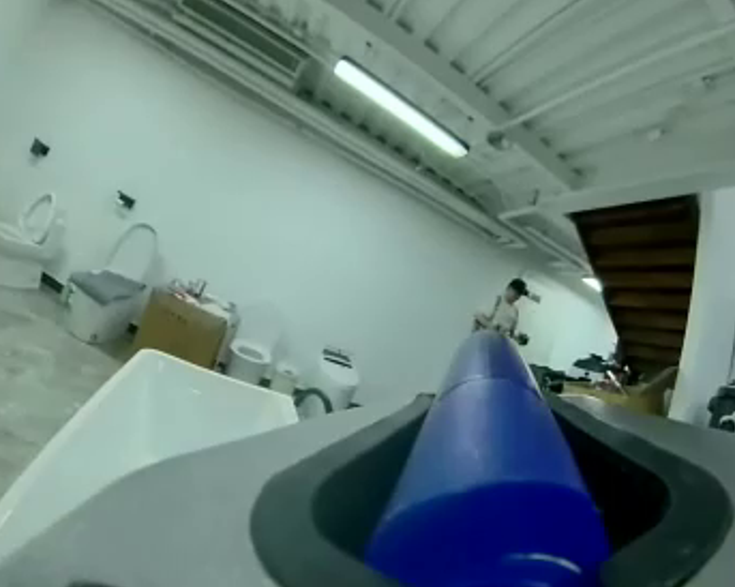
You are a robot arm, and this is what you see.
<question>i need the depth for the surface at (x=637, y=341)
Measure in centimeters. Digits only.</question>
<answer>288.4</answer>
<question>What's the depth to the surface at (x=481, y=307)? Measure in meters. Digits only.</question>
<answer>4.032</answer>
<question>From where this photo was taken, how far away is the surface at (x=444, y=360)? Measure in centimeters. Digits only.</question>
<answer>393.0</answer>
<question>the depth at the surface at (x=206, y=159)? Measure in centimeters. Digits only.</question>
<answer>307.6</answer>
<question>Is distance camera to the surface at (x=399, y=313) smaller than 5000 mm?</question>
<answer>yes</answer>
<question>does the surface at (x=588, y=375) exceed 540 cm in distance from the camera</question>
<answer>no</answer>
